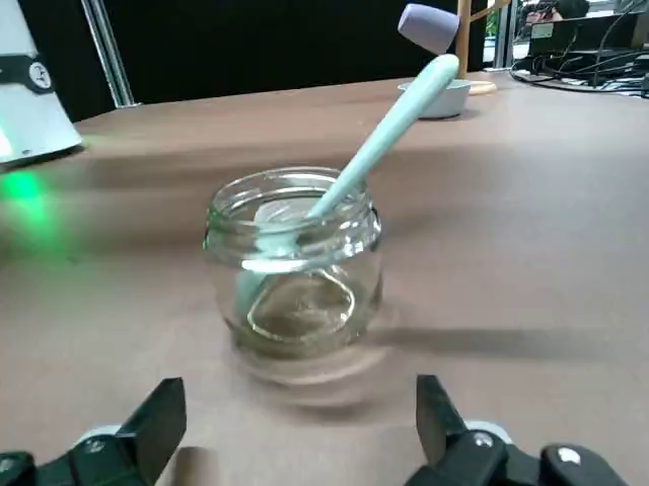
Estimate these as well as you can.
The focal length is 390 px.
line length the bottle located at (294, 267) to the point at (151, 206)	29.0 cm
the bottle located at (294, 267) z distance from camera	15.8 cm
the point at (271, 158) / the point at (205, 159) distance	10.3 cm
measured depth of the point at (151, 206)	39.4 cm
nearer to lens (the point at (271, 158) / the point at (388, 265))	the point at (388, 265)
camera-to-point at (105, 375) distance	18.5 cm
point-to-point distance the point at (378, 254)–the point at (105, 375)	16.9 cm
